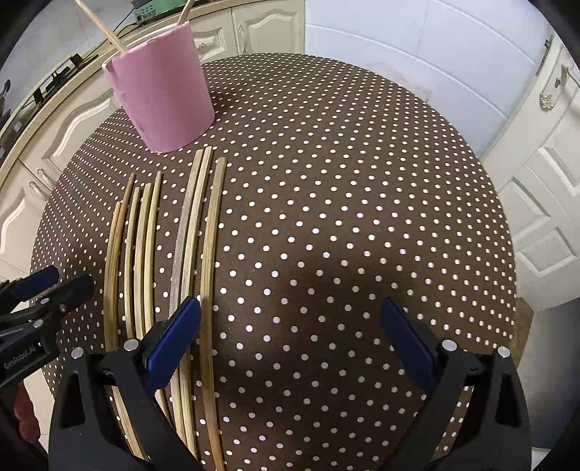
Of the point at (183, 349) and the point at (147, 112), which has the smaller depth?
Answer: point at (183, 349)
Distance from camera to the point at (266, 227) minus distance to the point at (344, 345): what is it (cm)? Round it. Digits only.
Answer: 3
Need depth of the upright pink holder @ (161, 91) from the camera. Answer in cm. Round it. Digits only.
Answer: 12
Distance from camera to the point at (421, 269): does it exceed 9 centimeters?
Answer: Yes
